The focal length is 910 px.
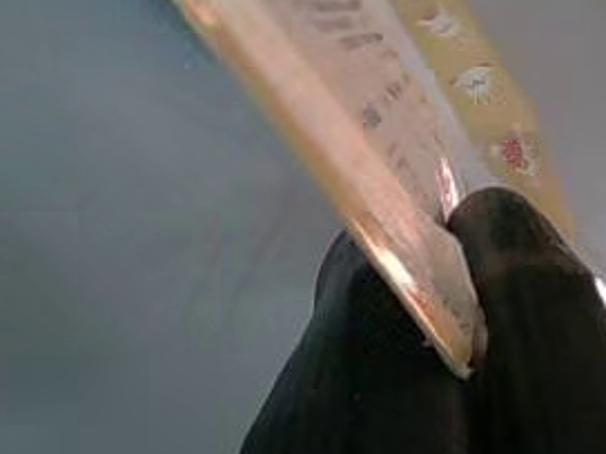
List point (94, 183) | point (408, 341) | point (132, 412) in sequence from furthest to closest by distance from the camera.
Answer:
1. point (94, 183)
2. point (132, 412)
3. point (408, 341)

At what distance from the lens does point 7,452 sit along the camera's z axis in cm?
12.4

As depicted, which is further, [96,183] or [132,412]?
[96,183]

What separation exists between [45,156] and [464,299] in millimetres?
110

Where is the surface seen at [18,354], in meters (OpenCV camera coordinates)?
(-0.040, 0.018, 0.134)

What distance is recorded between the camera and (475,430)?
6.5 centimetres

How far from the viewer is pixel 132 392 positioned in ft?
0.46

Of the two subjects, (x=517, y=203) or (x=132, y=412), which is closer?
(x=517, y=203)

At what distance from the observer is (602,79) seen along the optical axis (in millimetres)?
348

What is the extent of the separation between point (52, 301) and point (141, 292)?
1.5 cm

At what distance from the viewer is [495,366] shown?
6.6 centimetres

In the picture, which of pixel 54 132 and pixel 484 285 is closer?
pixel 484 285

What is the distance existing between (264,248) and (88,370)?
0.155 ft

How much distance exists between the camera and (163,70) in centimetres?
19.7

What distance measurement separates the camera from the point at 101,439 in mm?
131

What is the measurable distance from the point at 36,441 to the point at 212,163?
73mm

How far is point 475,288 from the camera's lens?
2.84 inches

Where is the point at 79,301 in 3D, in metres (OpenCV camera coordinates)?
(-0.035, 0.011, 0.145)

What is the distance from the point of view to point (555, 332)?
0.07 metres

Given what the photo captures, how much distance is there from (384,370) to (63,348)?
0.09m

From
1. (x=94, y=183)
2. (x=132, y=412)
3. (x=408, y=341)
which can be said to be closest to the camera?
(x=408, y=341)

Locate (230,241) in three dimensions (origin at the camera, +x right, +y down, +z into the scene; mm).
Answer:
(-13, 2, 171)
